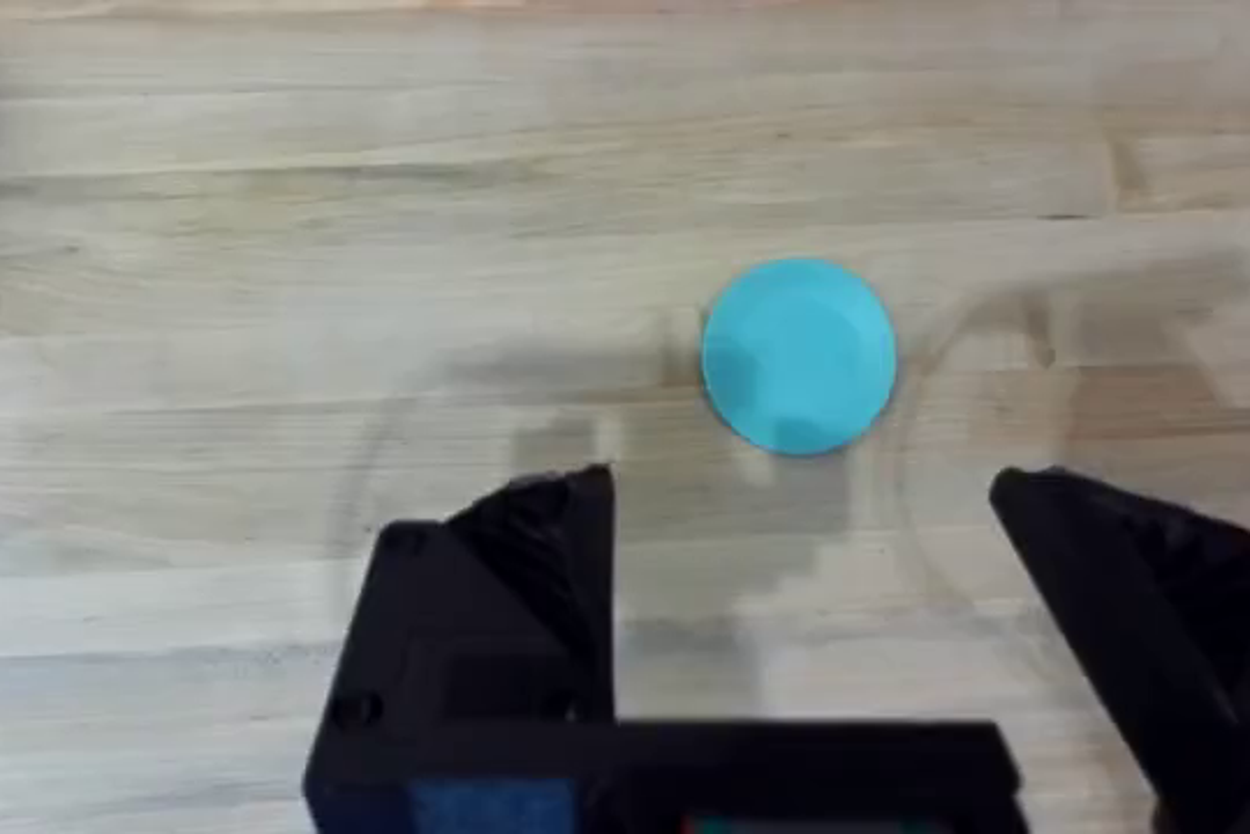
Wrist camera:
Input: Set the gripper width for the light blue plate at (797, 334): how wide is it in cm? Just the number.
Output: 11
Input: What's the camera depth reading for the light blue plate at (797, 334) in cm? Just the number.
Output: 50
